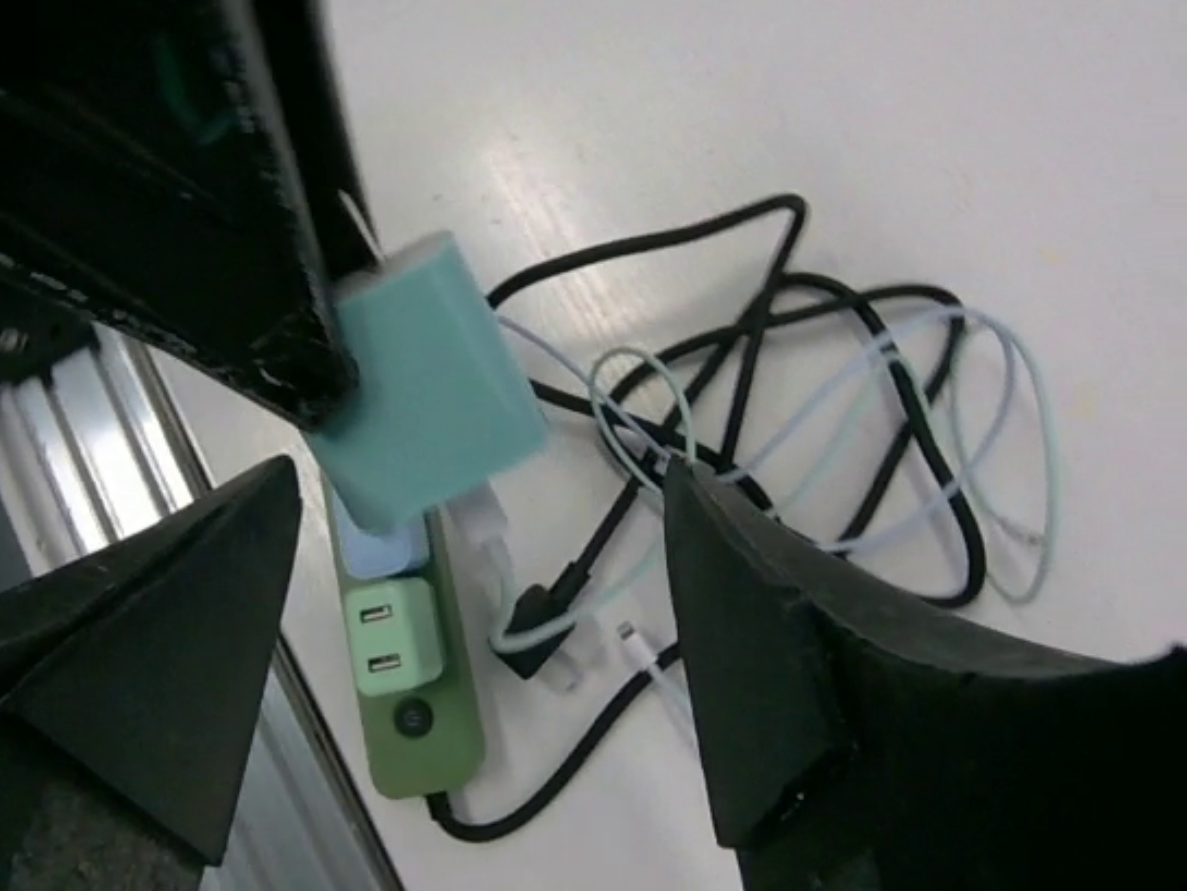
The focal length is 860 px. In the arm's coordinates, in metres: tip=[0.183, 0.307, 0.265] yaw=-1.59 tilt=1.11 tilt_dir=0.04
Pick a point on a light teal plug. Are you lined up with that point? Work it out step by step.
Light teal plug: at (390, 617)
Spot straight below the gripper: (482, 482)
Gap right in the image ~ -0.060 m
Gap up in the image ~ -0.032 m
Image right, in the arm's axes = (cos(yaw), sin(yaw)) = (cos(-1.59), sin(-1.59)) = (-0.019, -1.000)
Image up, in the arm's axes = (-sin(yaw), cos(yaw)) = (1.000, -0.019)
Move = gap right * image right + gap up * image up = -0.060 * (-0.019, -1.000) + (-0.032) * (1.000, -0.019) = (-0.031, 0.061) m
Goal = tip + move = (0.183, 0.307) + (-0.031, 0.061) = (0.152, 0.368) m
Distance to move = sqrt((-0.031)**2 + 0.061**2) = 0.068 m
Lined up (within 0.02 m)? 0.068 >= 0.02, so no
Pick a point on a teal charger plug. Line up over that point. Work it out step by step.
Teal charger plug: at (443, 415)
Spot straight below the gripper: (482, 482)
Gap right in the image ~ -0.007 m
Gap up in the image ~ 0.012 m
Image right, in the arm's axes = (cos(yaw), sin(yaw)) = (cos(-1.59), sin(-1.59)) = (-0.019, -1.000)
Image up, in the arm's axes = (-sin(yaw), cos(yaw)) = (1.000, -0.019)
Move = gap right * image right + gap up * image up = -0.007 * (-0.019, -1.000) + 0.012 * (1.000, -0.019) = (0.012, 0.007) m
Goal = tip + move = (0.183, 0.307) + (0.012, 0.007) = (0.195, 0.314) m
Distance to move = sqrt(0.012**2 + 0.007**2) = 0.014 m
Lined up to begin with (within 0.02 m)? 0.014 < 0.02, so yes
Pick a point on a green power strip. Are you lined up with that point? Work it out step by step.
Green power strip: at (425, 737)
Spot straight below the gripper: (482, 482)
Gap right in the image ~ -0.056 m
Gap up in the image ~ -0.084 m
Image right, in the arm's axes = (cos(yaw), sin(yaw)) = (cos(-1.59), sin(-1.59)) = (-0.019, -1.000)
Image up, in the arm's axes = (-sin(yaw), cos(yaw)) = (1.000, -0.019)
Move = gap right * image right + gap up * image up = -0.056 * (-0.019, -1.000) + (-0.084) * (1.000, -0.019) = (-0.083, 0.058) m
Goal = tip + move = (0.183, 0.307) + (-0.083, 0.058) = (0.100, 0.365) m
Distance to move = sqrt((-0.083)**2 + 0.058**2) = 0.101 m
Lined up (within 0.02 m)? 0.101 >= 0.02, so no
